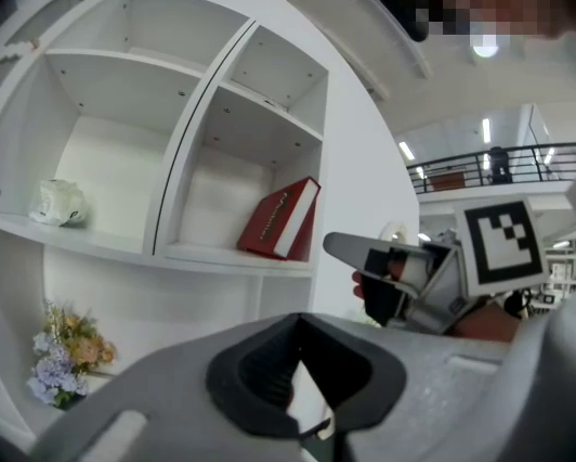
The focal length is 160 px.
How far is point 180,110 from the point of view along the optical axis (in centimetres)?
28.5

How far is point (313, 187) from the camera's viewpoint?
1.057ft

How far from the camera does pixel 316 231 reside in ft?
1.128

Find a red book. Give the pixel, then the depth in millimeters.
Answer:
(285,219), 301 millimeters

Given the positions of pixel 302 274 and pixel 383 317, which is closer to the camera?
pixel 383 317

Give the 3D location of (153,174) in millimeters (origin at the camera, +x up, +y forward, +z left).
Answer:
(155, 360, 365)

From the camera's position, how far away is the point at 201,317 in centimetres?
42.2

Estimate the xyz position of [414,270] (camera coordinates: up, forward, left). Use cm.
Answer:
(-3.1, 10.6, -9.8)

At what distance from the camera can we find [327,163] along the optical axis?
368 millimetres

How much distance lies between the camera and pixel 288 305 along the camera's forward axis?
390 mm

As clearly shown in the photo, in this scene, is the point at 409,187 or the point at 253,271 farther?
the point at 409,187

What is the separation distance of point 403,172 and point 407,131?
2.921 metres

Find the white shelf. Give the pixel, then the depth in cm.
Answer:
(201, 252), 22.1 cm

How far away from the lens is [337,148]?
0.766 meters

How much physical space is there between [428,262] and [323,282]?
0.625 m

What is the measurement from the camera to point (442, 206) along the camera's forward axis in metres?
2.411

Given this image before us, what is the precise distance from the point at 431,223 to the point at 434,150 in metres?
1.945

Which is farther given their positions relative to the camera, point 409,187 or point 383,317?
point 409,187

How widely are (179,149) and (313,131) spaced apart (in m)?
0.285
